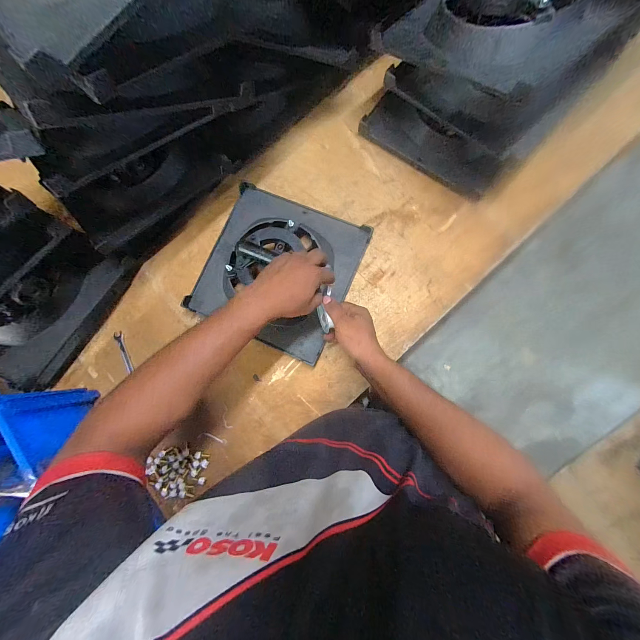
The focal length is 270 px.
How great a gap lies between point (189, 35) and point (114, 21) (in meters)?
0.110

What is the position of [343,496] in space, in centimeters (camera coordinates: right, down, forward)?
(2.0, 14.6, 22.7)

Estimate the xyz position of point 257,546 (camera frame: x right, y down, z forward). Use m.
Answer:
(-0.042, 0.152, 0.183)

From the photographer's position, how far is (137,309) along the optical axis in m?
0.582

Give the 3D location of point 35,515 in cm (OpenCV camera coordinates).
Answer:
(-21.6, 14.9, 20.8)

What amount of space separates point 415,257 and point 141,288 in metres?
0.581

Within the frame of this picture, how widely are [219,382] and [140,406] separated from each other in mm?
263

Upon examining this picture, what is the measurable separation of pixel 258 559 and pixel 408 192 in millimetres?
620

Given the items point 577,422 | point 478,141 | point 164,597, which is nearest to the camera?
point 164,597

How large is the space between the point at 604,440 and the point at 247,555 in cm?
168.1

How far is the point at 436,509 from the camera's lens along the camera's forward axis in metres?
0.219

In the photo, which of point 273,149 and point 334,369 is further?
point 273,149

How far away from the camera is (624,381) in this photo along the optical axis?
117.9 cm

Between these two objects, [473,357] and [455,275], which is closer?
[455,275]

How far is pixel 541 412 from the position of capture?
1.248m

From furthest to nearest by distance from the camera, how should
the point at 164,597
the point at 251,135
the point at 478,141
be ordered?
the point at 251,135 > the point at 478,141 > the point at 164,597

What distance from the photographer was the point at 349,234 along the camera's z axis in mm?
553

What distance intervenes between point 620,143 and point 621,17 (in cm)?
24.1

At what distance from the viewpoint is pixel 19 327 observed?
472 mm

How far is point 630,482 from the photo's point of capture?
45.78 inches

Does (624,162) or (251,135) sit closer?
(251,135)

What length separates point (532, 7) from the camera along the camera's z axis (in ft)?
1.207

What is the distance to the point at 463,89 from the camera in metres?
0.464
